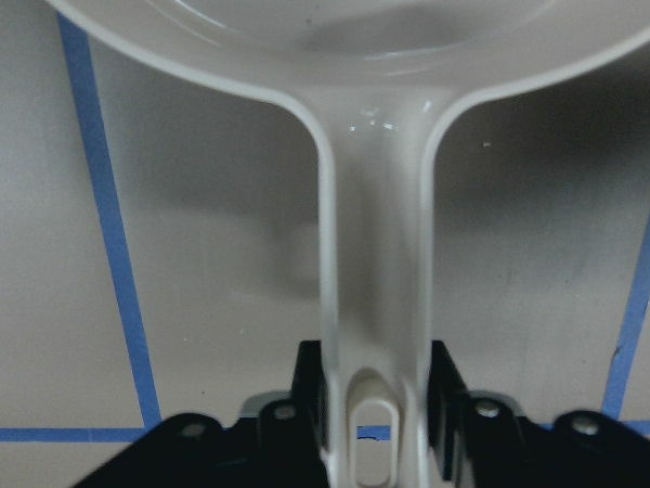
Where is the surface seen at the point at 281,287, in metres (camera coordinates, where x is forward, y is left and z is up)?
(0.231, 0.020, -0.020)

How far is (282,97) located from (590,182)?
143mm

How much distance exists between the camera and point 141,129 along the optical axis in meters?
0.20

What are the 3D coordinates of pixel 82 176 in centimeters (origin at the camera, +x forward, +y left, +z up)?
(21.2, 10.0, 2.8)

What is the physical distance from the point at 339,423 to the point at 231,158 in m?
0.11

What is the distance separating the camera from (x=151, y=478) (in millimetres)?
89

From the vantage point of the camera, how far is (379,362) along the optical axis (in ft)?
0.51

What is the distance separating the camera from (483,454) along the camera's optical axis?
87 millimetres

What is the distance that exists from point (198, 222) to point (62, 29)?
0.289ft

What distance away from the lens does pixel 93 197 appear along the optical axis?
0.22 meters

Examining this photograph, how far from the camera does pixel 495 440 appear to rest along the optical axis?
0.310ft

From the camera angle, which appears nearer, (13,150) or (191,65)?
(191,65)

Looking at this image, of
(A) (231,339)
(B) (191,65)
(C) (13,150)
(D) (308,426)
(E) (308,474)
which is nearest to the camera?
(E) (308,474)

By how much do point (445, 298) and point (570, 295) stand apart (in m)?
0.06

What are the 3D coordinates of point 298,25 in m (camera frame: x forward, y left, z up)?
(0.183, 0.010, 0.079)

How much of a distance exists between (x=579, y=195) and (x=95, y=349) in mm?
231

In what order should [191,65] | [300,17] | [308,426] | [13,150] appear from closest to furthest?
[308,426], [191,65], [300,17], [13,150]

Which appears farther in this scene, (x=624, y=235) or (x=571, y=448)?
(x=624, y=235)

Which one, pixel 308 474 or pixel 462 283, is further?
pixel 462 283

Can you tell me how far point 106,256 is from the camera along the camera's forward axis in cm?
22.7

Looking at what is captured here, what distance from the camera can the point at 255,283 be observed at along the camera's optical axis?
0.23m

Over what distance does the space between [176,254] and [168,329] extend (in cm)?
4.0

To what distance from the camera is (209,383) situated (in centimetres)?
25.3
